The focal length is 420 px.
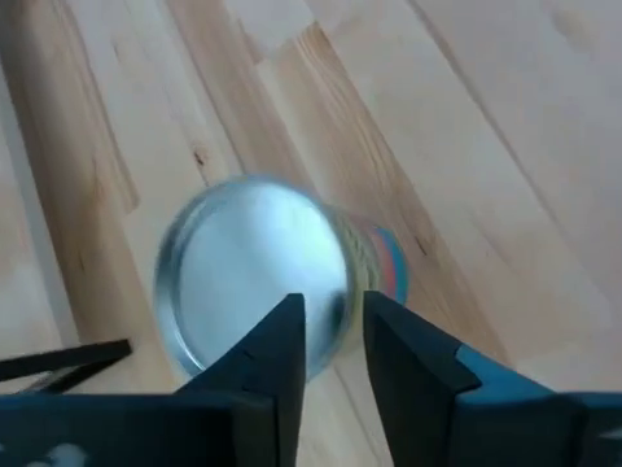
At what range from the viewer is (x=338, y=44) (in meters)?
0.232

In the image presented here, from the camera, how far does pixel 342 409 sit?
8.43 inches

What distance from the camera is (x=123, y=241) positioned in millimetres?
277

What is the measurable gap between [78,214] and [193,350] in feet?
0.705

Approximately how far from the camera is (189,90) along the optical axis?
26.8 centimetres

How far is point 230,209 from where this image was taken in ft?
0.434

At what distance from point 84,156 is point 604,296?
1.057ft

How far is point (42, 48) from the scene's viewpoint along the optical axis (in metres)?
0.328

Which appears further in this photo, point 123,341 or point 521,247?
point 123,341

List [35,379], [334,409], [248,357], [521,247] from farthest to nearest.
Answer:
[35,379] → [334,409] → [521,247] → [248,357]

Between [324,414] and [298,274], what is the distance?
12.6cm

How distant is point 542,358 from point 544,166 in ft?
0.276

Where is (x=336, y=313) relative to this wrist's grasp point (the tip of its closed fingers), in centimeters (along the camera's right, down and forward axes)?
(0.2, 0.2, 0.8)

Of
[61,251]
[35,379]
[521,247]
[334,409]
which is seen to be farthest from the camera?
[61,251]

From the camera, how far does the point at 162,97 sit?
27.6cm

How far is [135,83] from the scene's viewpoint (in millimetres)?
286

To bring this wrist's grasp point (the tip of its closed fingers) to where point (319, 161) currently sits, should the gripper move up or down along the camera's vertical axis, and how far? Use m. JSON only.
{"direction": "up", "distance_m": 0.059}

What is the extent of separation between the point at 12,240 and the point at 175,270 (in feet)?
0.592

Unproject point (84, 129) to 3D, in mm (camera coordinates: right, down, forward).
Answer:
(-167, -77, 301)

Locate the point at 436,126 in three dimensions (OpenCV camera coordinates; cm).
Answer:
(6.1, -5.2, 20.9)

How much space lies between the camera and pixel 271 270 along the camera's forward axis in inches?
4.93

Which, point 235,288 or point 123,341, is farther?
point 123,341

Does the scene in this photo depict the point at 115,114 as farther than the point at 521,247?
Yes

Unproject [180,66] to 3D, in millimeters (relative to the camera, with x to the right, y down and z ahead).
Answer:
(-86, -109, 273)

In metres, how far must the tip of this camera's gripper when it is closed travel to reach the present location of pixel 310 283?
0.014

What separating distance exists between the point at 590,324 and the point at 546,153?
76mm

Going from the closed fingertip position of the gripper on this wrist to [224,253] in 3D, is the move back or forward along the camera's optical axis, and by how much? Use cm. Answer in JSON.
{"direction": "forward", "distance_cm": 2.2}
